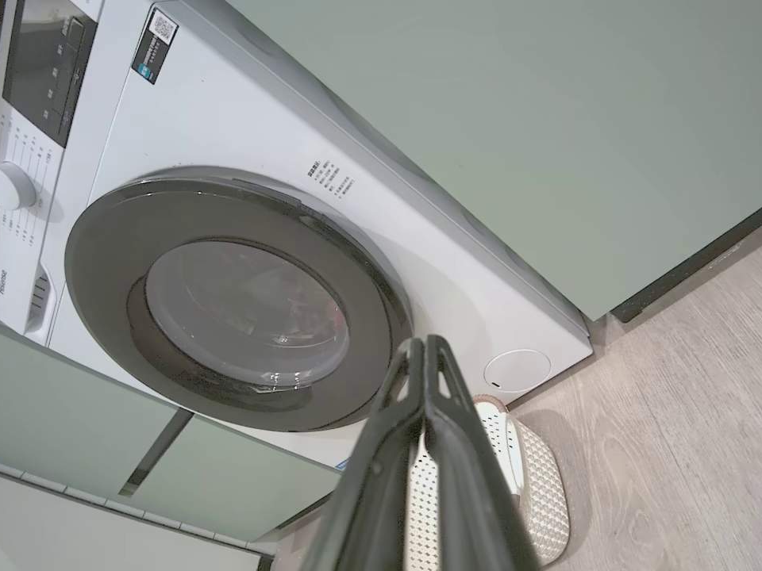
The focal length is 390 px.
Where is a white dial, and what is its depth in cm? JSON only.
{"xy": [7, 183], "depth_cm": 45.8}
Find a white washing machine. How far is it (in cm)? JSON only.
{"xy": [222, 244], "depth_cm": 50.5}
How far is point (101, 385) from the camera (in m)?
0.667
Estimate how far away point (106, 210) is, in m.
0.438
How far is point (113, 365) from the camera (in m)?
0.629
